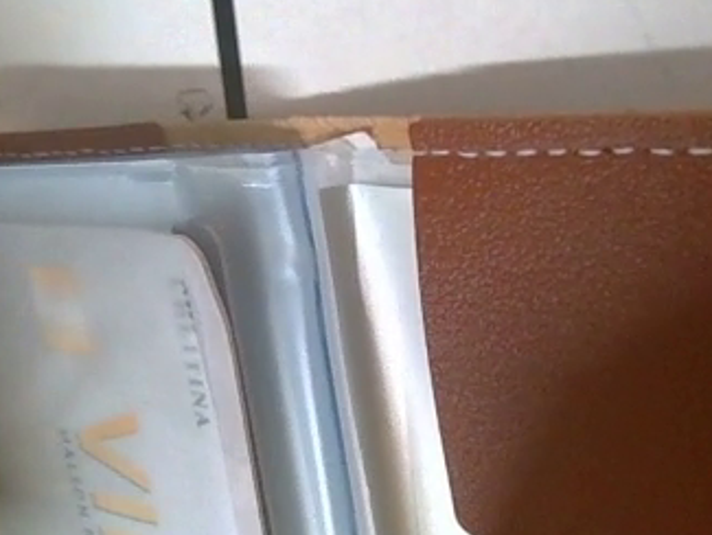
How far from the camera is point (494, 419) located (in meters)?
0.081

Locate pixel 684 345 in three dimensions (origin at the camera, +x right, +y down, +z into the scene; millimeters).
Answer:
(26, 6, 66)

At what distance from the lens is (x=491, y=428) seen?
8.1 centimetres

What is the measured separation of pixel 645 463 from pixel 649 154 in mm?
26

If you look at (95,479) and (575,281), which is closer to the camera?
(575,281)

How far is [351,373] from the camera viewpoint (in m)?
0.091

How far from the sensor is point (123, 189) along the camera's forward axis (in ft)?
0.321

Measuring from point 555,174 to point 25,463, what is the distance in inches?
3.64

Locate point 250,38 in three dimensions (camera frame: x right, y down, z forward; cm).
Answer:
(-1.1, -2.5, 10.2)

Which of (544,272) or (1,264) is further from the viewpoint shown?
(1,264)

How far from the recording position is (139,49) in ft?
0.384

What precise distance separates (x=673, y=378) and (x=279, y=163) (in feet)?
0.143

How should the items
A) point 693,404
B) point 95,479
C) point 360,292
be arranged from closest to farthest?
1. point 693,404
2. point 360,292
3. point 95,479

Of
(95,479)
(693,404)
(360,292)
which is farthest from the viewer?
(95,479)

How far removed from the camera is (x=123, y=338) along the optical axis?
0.344 feet

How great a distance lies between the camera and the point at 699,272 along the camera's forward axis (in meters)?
0.064

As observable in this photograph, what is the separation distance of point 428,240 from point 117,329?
0.043m

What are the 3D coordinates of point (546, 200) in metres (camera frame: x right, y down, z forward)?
(0.016, -0.006, 0.072)

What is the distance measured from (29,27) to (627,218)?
0.100m

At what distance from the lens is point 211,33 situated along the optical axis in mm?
106

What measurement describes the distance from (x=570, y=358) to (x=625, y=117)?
0.82 inches

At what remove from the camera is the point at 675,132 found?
0.063m
